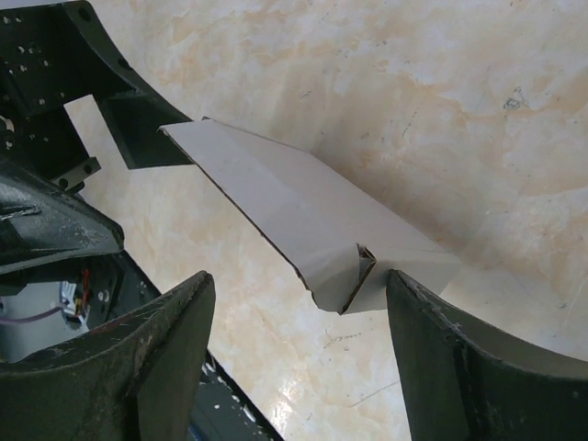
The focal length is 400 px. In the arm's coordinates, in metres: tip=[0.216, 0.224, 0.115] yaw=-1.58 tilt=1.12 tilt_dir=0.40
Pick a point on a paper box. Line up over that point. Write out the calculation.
Paper box: at (333, 231)
Spot straight below the gripper: (415, 273)
Offset right in the image: about 0.013 m, after correcting for the viewing angle (in raw pixels, the point is left of the landing spot)
Offset up in the image: about 0.017 m
Image right, in the arm's axes = (cos(yaw), sin(yaw)) = (cos(-1.58), sin(-1.58)) = (-0.009, -1.000)
Image up, in the arm's axes = (-sin(yaw), cos(yaw)) = (1.000, -0.009)
Move = offset right * image right + offset up * image up = 0.013 * (-0.009, -1.000) + 0.017 * (1.000, -0.009) = (0.017, -0.013) m
Goal = tip + move = (0.216, 0.224) + (0.017, -0.013) = (0.233, 0.211) m
Length of the move = sqrt(0.017^2 + (-0.013)^2) = 0.021 m
Lined up to begin with (within 0.02 m)? 0.021 >= 0.02, so no
